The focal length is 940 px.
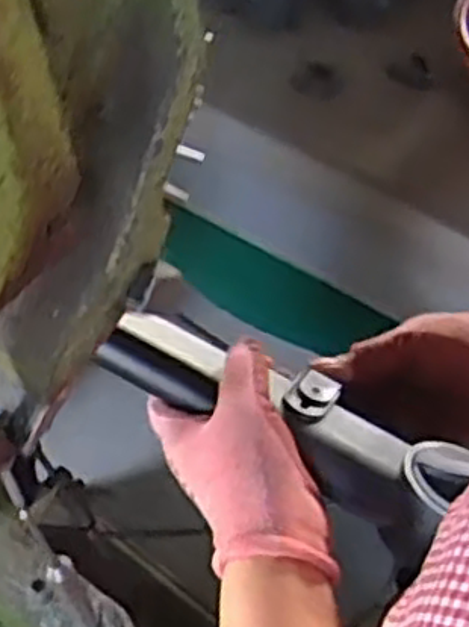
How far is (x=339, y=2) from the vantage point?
1166mm

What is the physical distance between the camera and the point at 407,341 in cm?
55.3

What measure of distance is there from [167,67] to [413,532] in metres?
0.266

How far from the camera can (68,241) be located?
0.339 m

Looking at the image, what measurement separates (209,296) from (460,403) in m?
0.850

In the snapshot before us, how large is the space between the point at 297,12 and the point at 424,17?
0.512 ft

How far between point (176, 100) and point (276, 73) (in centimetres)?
82.3

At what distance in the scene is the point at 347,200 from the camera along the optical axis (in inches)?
41.55

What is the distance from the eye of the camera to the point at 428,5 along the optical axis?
115.7cm

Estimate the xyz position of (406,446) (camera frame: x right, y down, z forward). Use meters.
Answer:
(0.092, 0.071, 0.504)

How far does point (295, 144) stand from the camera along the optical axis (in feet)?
3.530

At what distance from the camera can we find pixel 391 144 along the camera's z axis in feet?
3.528

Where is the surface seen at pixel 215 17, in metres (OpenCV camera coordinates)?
(-0.023, -0.362, 1.157)

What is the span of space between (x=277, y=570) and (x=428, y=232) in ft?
2.102

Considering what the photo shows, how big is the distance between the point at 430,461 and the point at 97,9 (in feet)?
0.923

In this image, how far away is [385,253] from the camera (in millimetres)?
1067

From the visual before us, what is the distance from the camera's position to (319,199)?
1.087 meters

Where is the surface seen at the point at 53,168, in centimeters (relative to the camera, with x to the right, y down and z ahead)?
(-6.0, -4.8, 31.4)
